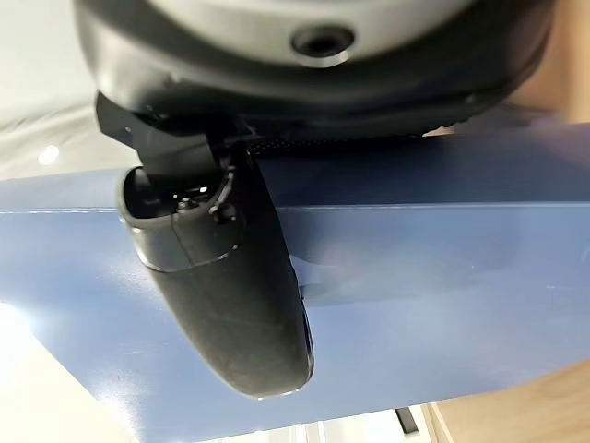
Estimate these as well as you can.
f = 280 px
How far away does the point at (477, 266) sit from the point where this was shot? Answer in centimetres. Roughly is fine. 10 cm
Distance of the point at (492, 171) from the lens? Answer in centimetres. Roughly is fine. 10 cm
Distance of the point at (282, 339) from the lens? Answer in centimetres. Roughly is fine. 8 cm
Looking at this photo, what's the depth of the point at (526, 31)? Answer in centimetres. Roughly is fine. 4 cm
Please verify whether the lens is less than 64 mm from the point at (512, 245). no
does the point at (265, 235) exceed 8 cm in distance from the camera no
